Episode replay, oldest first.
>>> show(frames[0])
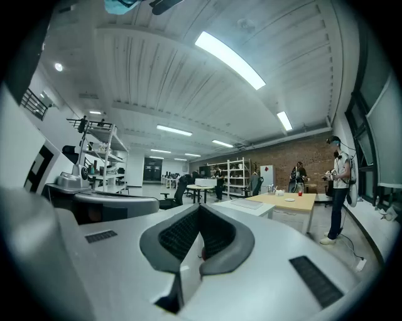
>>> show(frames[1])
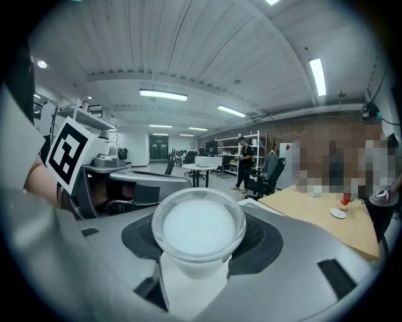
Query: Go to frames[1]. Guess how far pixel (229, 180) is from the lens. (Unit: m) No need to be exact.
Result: 3.7
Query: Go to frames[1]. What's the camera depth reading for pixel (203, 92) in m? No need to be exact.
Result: 2.1
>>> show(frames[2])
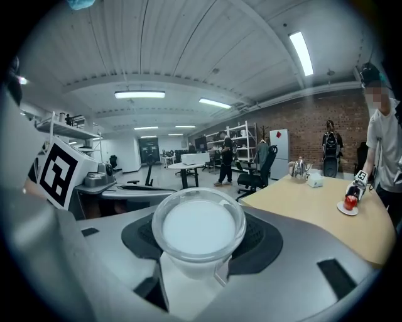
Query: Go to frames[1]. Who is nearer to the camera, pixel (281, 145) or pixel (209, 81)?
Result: pixel (209, 81)
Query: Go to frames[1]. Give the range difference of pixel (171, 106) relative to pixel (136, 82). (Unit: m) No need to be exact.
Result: 1.7
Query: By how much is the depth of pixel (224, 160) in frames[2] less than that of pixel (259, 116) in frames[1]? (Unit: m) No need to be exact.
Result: 0.8
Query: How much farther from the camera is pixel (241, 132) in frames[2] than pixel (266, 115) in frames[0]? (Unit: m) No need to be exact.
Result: 1.0
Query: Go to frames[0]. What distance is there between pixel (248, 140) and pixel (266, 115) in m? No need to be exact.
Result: 2.2
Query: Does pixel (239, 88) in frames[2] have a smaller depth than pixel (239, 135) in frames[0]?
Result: Yes
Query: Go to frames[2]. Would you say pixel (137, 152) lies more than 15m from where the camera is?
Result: No
